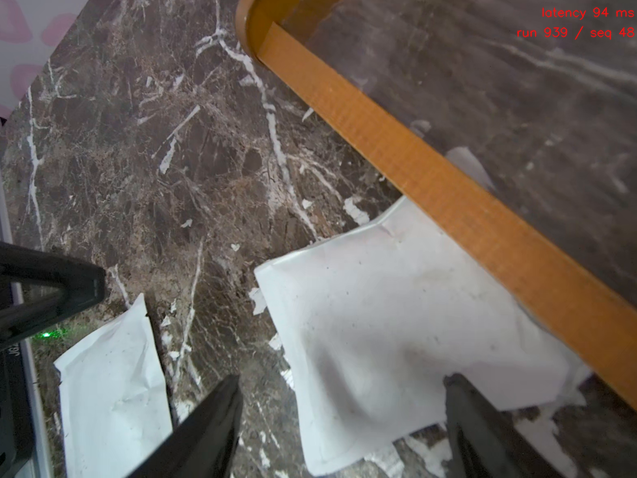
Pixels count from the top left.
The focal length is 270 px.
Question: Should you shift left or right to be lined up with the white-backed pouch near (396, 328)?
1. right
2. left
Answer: 1

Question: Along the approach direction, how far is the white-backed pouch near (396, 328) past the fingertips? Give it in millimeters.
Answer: 25 mm

